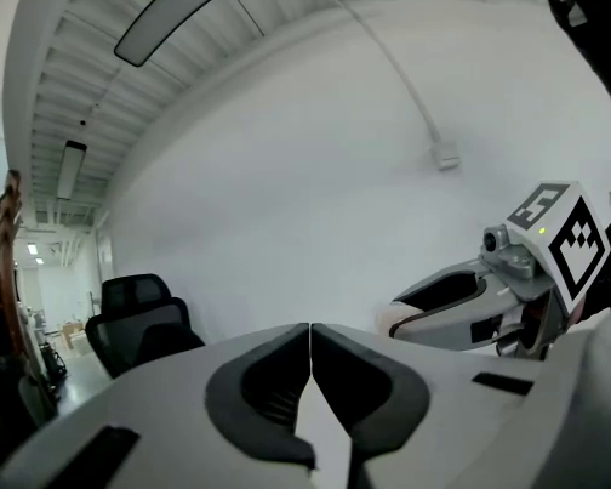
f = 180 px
closer: the point at (415,98) or the point at (153,128) - The point at (415,98)
closer: the point at (352,305) or the point at (252,277) - The point at (352,305)
closer: the point at (280,297) or the point at (387,226) - The point at (387,226)
camera range to the point at (468,140) - 46.9 centimetres
Euclidean the point at (252,277)–the point at (352,305) - 45.2 centimetres
measured distance the point at (415,98) to the point at (468,140) - 25.8 centimetres
